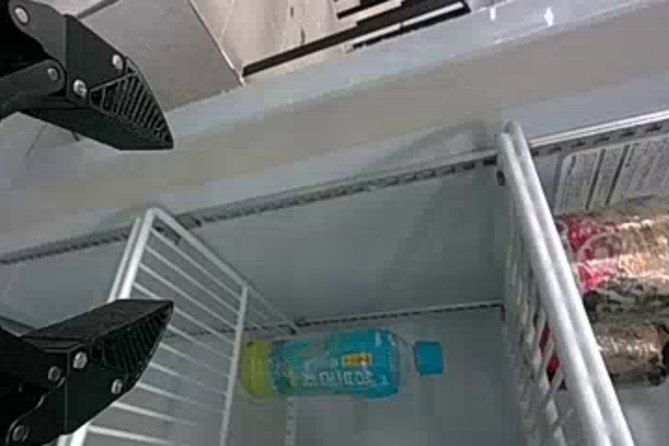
Input: What would a ruler say the blue-capped bottle is, lengthwise (cm)? Roughly is fine. Leave out the unit.
Output: 20
Input: depth of the cap at (428,352)
Measure in cm. Roughly is fine. Leave out the unit.
Output: 38
Input: Farther one, the blue-capped bottle or the fridge?
Output: blue-capped bottle
Input: I'm about to grab the blue-capped bottle. How wide is it (cm)? Roughly is fine. Leave out the unit.
Output: 6
